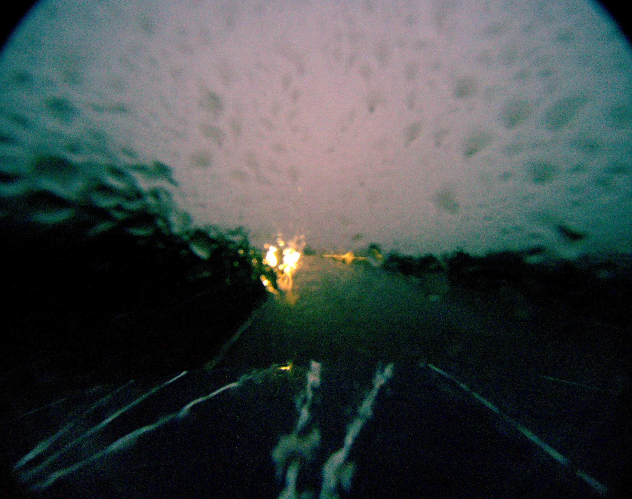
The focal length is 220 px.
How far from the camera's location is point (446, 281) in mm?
10277

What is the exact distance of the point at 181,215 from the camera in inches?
377

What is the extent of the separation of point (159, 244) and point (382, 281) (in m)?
9.43

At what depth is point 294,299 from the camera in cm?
758

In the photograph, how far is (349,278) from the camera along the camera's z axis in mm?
12169

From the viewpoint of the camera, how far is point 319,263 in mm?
25906

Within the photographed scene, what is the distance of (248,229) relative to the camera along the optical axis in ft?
104

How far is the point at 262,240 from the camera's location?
31571mm

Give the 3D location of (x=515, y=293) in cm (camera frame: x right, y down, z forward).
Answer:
(2045, 431, 2287)

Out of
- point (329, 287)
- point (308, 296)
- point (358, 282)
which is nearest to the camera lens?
point (308, 296)

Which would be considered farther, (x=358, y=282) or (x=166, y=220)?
(x=358, y=282)

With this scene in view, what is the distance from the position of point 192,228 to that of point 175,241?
475 centimetres

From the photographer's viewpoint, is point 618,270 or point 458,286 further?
point 618,270

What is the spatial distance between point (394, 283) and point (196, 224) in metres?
11.4

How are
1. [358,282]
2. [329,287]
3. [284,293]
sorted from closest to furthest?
[284,293], [329,287], [358,282]

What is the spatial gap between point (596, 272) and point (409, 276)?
5560 centimetres

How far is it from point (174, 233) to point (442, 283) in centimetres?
1117

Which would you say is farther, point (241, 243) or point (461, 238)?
point (241, 243)

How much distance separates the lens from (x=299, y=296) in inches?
310

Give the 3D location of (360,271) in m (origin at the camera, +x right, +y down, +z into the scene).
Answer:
(3.05, 1.39, 15.49)

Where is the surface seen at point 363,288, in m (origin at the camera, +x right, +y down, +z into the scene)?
(1.89, 1.50, 9.13)

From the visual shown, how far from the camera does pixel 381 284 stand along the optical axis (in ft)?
33.3

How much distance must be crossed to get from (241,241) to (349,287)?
2353 centimetres
